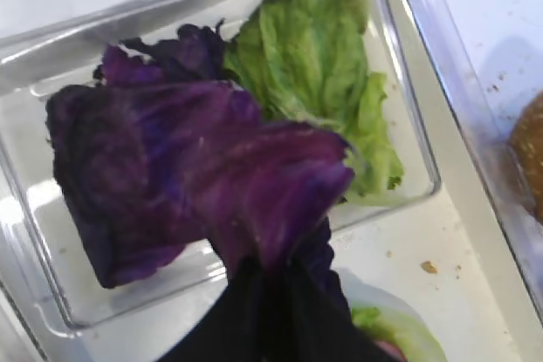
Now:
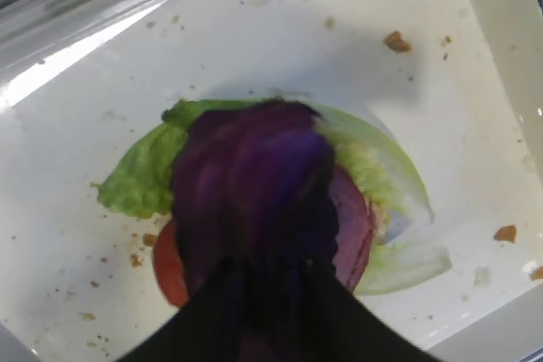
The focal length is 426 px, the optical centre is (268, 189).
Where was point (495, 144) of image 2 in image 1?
[490, 333]
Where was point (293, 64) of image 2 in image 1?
[365, 275]
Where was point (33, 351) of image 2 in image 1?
out of view
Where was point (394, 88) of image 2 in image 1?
[426, 293]
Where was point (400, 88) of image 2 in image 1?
[430, 293]
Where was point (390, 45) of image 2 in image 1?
[425, 269]
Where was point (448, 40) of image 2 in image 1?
[459, 267]
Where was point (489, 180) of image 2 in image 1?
[487, 356]
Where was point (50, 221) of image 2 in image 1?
out of view
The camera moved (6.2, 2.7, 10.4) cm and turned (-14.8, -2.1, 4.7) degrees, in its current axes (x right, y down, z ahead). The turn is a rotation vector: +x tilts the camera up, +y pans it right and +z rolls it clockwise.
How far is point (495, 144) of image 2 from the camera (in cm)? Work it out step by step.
Same point in image 1: (490, 333)
Lens distortion: small
Without the rotation = (490, 333) rotated by (14.8, 2.1, -4.7) degrees = (506, 201)
Disparity in y = 201 - 144 = 57 px
Pixels from centre = 201 - 189 = 12 px
Depth = (focal length * move down - pixels from centre * move ahead) / disparity = (426 * 2.7 - 12 * 10.4) / 57 = (1150.2 - 124.8) / 57 = 1025.4 / 57 = 18.0 cm
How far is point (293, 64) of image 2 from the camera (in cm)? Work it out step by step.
Same point in image 1: (365, 275)
Lens distortion: small
Without the rotation = (365, 275) rotated by (14.8, 2.1, -4.7) degrees = (382, 155)
Disparity in y = 155 - 64 = 91 px
Pixels from centre = 155 - 189 = -34 px
Depth = (focal length * move down - pixels from centre * move ahead) / disparity = (426 * 2.7 - (-34) * 10.4) / 91 = (1150.2 - (-353.6)) / 91 = 1503.8 / 91 = 16.5 cm
